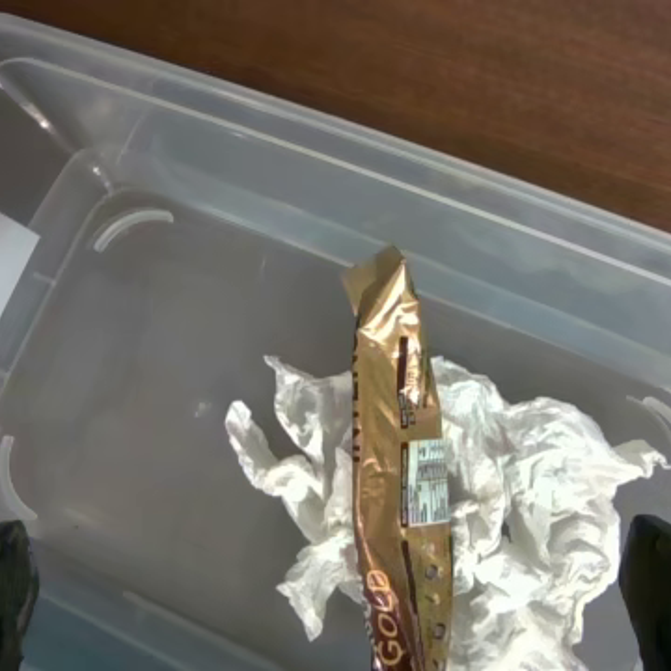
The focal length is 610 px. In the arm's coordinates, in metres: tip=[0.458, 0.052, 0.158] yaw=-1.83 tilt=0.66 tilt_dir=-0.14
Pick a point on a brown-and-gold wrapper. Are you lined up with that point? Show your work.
Brown-and-gold wrapper: pixel (399, 468)
Where the gripper would land if it went straight down: (358, 502)
Gap right in the picture ≈ 0.014 m
Gap up in the picture ≈ 0.012 m
Picture right, in the arm's axes = (cos(yaw), sin(yaw)) = (cos(-1.83), sin(-1.83)) = (-0.256, -0.967)
Picture up, in the arm's axes = (-sin(yaw), cos(yaw)) = (0.967, -0.256)
Move = gap right * picture right + gap up * picture up = 0.014 * (-0.256, -0.967) + 0.012 * (0.967, -0.256) = (0.008, -0.017) m
Target = tip + move = (0.458, 0.052) + (0.008, -0.017) = (0.466, 0.035) m
Distance to move = sqrt(0.008^2 + (-0.017)^2) = 0.019 m
Lined up (within 0.02 m)? 0.019 < 0.02, so yes
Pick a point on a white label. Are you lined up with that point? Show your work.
White label: pixel (429, 511)
Where the gripper would land if it went straight down: (358, 502)
Gap right in the picture ≈ 0.025 m
Gap up in the picture ≈ -0.003 m
Picture right, in the arm's axes = (cos(yaw), sin(yaw)) = (cos(-1.83), sin(-1.83)) = (-0.256, -0.967)
Picture up, in the arm's axes = (-sin(yaw), cos(yaw)) = (0.967, -0.256)
Move = gap right * picture right + gap up * picture up = 0.025 * (-0.256, -0.967) + (-0.003) * (0.967, -0.256) = (-0.009, -0.023) m
Target = tip + move = (0.458, 0.052) + (-0.009, -0.023) = (0.449, 0.029) m
Distance to move = sqrt((-0.009)^2 + (-0.023)^2) = 0.025 m
Lined up (within 0.02 m)? 0.025 >= 0.02, so no
